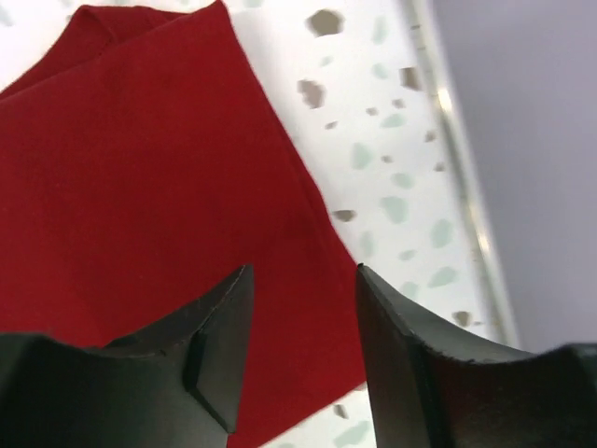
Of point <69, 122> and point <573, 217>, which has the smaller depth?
Point <69, 122>.
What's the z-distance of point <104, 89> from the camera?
Approx. 175 mm.
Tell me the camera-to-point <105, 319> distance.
Approx. 192 mm.
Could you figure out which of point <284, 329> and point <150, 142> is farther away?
Point <284, 329>.
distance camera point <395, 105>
Approx. 216 mm.
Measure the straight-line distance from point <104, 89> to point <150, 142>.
Approx. 32 mm.
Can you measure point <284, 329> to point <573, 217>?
Approx. 186 mm.
